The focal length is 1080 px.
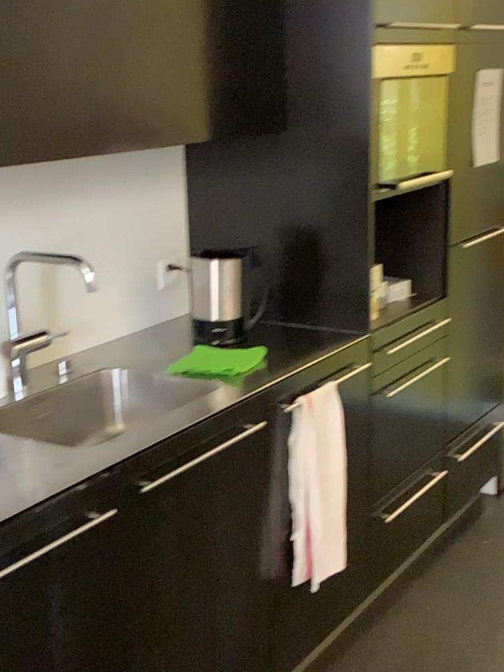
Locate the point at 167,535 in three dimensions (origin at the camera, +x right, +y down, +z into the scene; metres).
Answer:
(-0.17, 0.41, 2.23)

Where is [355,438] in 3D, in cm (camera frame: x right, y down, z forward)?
(29, 29, 304)

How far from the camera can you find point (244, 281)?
2991 mm

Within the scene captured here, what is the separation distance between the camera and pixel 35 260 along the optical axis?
8.84 feet

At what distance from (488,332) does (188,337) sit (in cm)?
143

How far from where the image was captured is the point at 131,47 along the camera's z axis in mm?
2344

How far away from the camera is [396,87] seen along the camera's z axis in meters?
3.04

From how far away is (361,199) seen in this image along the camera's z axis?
2.85 meters

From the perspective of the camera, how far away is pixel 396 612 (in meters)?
3.24

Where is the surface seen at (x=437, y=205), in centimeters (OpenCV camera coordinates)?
(57, -40, 332)

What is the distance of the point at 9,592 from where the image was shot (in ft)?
5.93

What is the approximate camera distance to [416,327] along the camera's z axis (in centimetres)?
330

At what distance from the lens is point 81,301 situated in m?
2.87
